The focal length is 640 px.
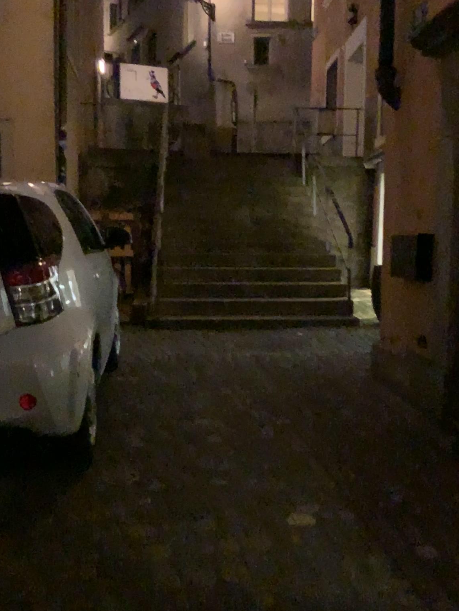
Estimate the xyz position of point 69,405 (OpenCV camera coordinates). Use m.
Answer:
(-0.72, 0.45, 2.90)

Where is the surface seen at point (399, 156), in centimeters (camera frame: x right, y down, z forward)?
(120, -105, 448)

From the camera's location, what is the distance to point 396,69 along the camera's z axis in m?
4.47

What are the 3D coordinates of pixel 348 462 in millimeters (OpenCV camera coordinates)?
(610, 804, 3291)

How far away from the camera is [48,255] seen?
3104mm

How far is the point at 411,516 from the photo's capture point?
8.94 feet

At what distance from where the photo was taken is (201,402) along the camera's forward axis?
4294 millimetres

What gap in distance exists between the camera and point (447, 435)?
11.7 ft

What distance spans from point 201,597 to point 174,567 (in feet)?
0.68

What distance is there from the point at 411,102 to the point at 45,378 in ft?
9.86

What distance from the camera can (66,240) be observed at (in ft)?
10.7

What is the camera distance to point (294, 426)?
12.5 feet

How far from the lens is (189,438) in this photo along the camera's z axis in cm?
362

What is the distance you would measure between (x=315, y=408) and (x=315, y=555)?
5.76 feet

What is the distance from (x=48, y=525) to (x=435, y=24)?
2471 mm

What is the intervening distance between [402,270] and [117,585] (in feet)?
9.65

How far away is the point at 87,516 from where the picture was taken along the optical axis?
9.00 feet

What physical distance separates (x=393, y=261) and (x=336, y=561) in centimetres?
265
